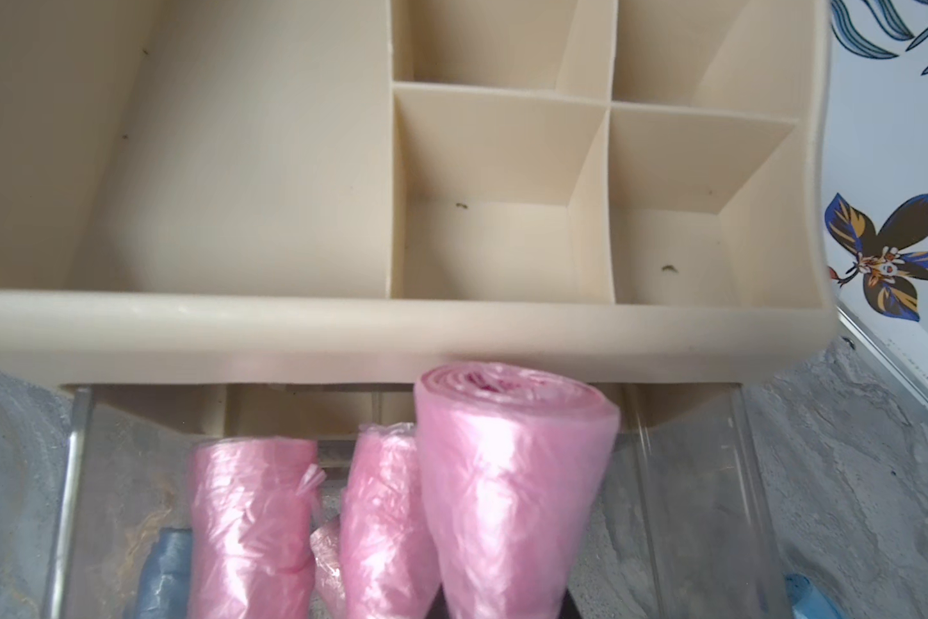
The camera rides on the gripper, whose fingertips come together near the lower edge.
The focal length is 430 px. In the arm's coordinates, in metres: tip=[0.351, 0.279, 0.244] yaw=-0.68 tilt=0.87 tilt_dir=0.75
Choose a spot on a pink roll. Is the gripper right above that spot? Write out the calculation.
Pink roll: pixel (508, 498)
Spot straight below the gripper: (508, 602)
Offset right in the picture ≈ -0.006 m
Offset up in the picture ≈ 0.017 m
Picture right, in the arm's axes = (cos(yaw), sin(yaw)) = (cos(-0.68), sin(-0.68)) = (0.778, -0.629)
Picture up, in the arm's axes = (-sin(yaw), cos(yaw)) = (0.629, 0.778)
Move = offset right * picture right + offset up * picture up = -0.006 * (0.778, -0.629) + 0.017 * (0.629, 0.778) = (0.006, 0.017) m
New position = tip + move = (0.351, 0.279) + (0.006, 0.017) = (0.357, 0.296) m
Length of the move = sqrt(0.006^2 + 0.017^2) = 0.018 m
Lined up (within 0.02 m)? 0.018 < 0.02, so yes
